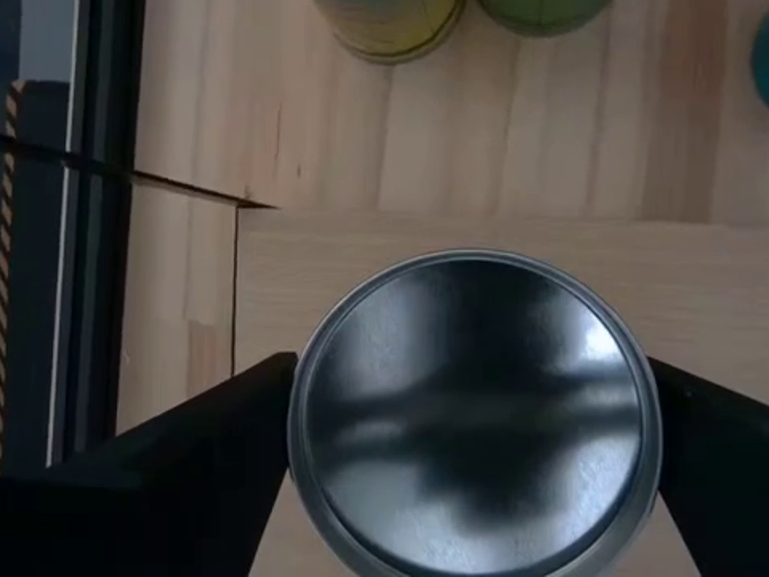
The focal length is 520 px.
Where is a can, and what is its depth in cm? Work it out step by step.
Location: (471, 407)
Opposite edges: (289, 413), (660, 413)
Span in the image = 660 - 289 = 371 px
Physical span: about 6.3 cm
Depth = focal length * physical span / span in the image = 520 * 6.3 / 371 = 8.8 cm
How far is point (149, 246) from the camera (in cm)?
24.4
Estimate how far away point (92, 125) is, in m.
0.236
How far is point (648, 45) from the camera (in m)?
0.207
